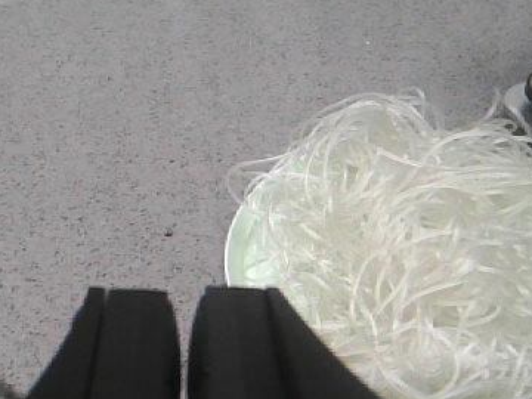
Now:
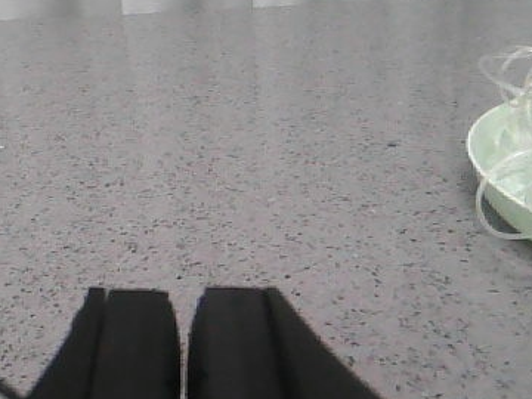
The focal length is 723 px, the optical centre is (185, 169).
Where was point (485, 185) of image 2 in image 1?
hidden
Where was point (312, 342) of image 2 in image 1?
on the gripper
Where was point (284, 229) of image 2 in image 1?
hidden
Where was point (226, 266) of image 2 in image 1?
out of view
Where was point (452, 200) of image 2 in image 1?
hidden
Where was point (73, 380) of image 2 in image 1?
on the gripper
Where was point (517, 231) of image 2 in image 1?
hidden
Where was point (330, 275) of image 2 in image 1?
out of view
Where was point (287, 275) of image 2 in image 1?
out of view
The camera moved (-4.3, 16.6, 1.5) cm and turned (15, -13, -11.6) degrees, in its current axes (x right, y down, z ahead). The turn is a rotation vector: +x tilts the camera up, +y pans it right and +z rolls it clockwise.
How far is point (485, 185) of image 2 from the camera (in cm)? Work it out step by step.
Same point in image 1: hidden, so can't triangulate
Depth ≈ 30.1 cm
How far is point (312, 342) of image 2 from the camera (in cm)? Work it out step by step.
Same point in image 1: it moves with the camera, so can't triangulate
Depth ≈ 9.6 cm
